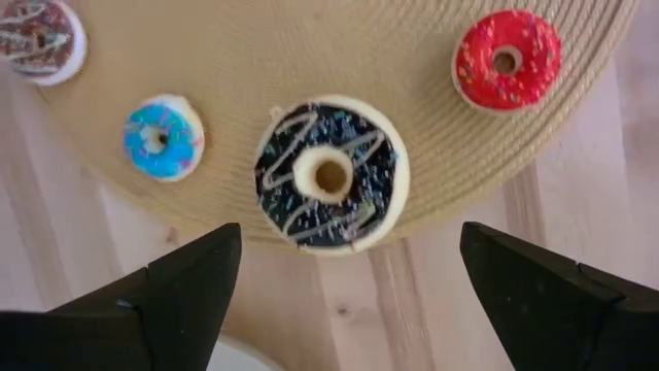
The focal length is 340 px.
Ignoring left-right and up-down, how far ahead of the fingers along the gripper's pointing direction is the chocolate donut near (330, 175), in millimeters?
70 millimeters
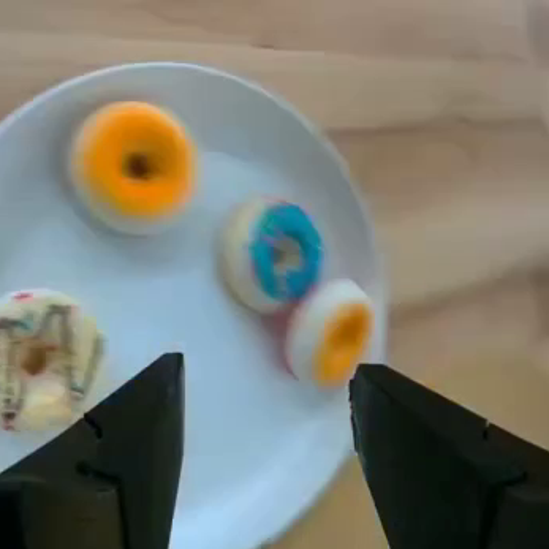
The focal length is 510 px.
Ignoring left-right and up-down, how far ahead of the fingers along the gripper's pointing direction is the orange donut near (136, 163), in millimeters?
92 millimeters
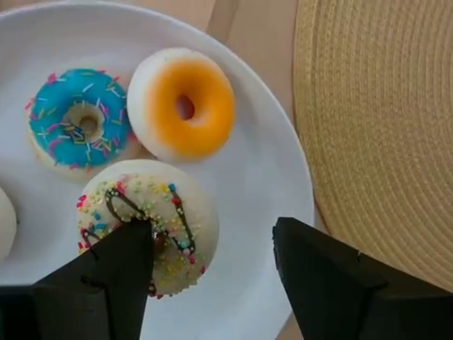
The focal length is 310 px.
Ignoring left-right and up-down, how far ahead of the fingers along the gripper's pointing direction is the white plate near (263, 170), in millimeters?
51 millimeters
